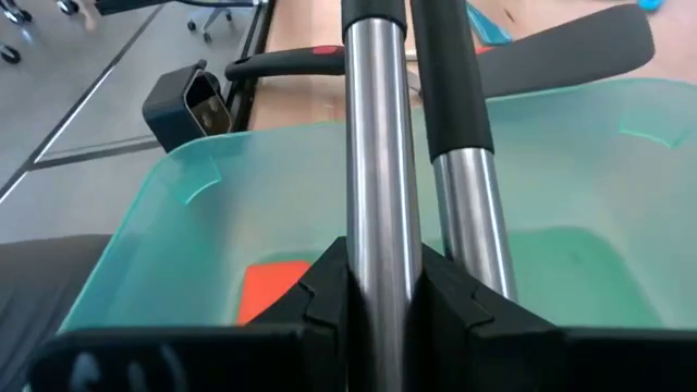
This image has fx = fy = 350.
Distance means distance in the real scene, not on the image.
The distance from the spot at (475, 173) to the spot at (252, 69) is 9.6 inches.
In camera coordinates, the spot at (19, 135) has a depth of 83.0 inches.
The z-distance from the camera to the spot at (475, 173) is 3.7 inches.
